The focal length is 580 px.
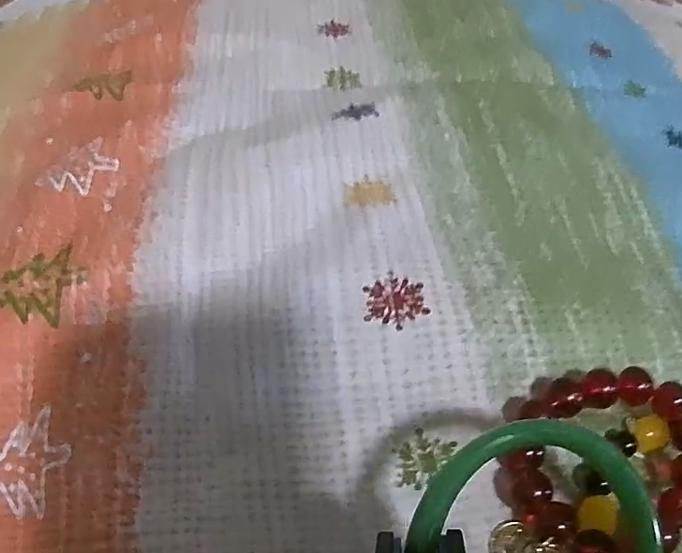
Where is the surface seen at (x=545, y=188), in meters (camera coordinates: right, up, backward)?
(0.091, 0.043, -0.251)

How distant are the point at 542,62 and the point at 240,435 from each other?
0.988 feet

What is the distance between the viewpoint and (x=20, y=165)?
256mm

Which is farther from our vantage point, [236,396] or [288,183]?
[288,183]

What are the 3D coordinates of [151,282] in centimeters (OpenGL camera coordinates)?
(-7.0, 0.0, -20.5)

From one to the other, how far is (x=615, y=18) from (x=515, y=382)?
39.7 cm

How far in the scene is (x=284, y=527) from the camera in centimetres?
14.9

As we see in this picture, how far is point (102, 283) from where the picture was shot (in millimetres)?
204

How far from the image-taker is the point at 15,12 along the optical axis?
40.5 cm

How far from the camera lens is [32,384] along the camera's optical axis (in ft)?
0.581

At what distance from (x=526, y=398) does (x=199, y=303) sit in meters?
0.117

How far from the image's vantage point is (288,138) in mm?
265

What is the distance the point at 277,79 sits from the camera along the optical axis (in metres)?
0.303

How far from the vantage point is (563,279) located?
215 mm

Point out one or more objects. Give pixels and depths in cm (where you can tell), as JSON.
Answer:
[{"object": "cloth", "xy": [239, 394], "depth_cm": 17.7}, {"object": "green bangle", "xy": [637, 516]}]

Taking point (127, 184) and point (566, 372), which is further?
point (127, 184)

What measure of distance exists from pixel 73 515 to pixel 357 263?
0.131m
